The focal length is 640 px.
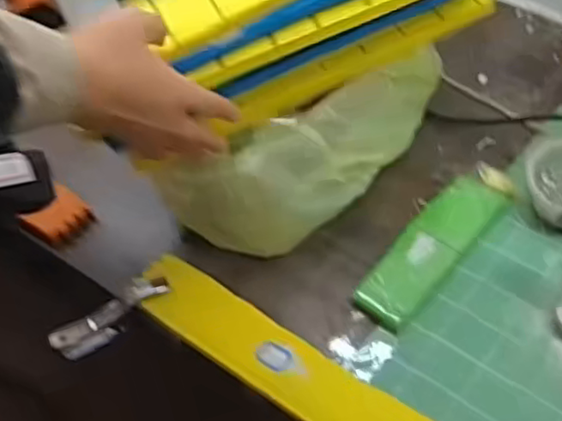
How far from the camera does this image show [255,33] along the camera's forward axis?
1.775ft

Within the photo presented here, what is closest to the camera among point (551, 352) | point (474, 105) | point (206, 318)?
point (551, 352)

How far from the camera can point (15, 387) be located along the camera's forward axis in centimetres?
116.4

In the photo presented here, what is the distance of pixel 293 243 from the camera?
60.8cm

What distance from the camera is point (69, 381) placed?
1.218 metres

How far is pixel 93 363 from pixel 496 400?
915 mm

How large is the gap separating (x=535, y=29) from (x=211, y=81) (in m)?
0.457

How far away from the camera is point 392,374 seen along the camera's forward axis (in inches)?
21.09

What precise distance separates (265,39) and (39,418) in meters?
0.911

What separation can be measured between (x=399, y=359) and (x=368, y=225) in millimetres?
150

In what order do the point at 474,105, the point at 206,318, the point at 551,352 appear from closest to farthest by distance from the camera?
the point at 551,352
the point at 206,318
the point at 474,105

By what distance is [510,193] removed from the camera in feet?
2.051

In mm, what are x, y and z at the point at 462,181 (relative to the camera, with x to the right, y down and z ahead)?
(185, -29, 641)

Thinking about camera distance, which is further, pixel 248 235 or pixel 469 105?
pixel 469 105

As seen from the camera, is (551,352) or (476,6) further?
(476,6)

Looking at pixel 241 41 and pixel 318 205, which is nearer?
pixel 241 41

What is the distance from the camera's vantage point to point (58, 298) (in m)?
1.206

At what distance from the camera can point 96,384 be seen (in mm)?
1236

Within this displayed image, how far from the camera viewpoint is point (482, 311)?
0.554 m

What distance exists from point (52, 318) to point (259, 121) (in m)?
0.754

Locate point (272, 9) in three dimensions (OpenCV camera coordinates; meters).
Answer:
(-0.003, -0.154, 0.540)

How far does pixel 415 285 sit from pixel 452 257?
0.152 ft

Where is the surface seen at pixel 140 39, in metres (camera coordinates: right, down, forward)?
(-0.087, -0.107, 0.457)
